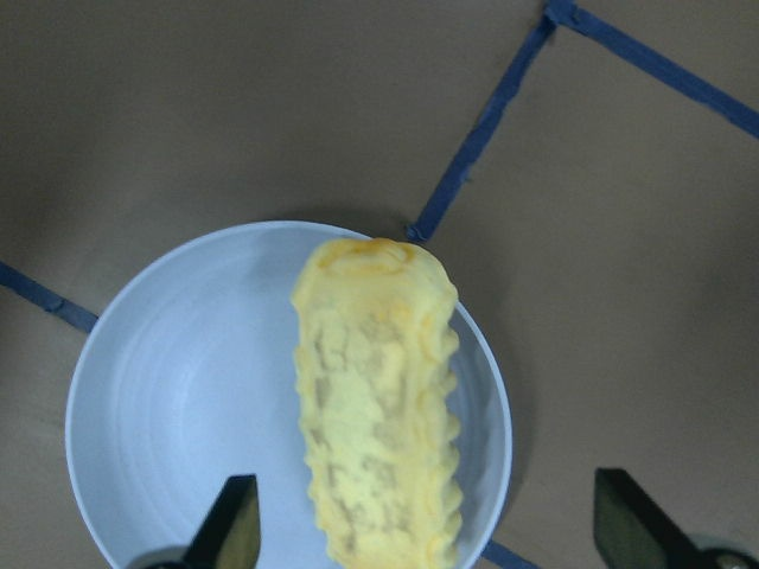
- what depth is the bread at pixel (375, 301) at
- About 20.2 centimetres.
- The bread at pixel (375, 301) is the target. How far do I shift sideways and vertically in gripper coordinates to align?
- Left: 1.4 centimetres; up: 4.6 centimetres.
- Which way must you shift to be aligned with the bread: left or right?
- Left.
